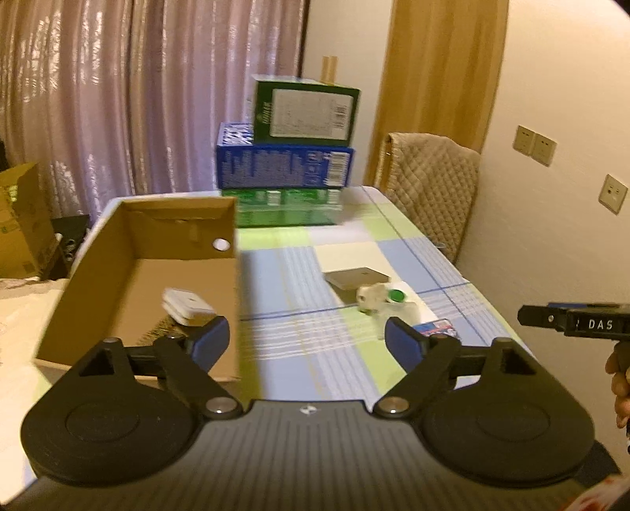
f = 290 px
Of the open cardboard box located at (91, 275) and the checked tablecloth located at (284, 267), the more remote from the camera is the checked tablecloth.
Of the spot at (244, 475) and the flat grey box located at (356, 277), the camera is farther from the flat grey box located at (356, 277).
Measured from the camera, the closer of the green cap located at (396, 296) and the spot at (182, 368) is the spot at (182, 368).
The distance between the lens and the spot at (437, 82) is 74 centimetres.
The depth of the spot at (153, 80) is 111 centimetres.
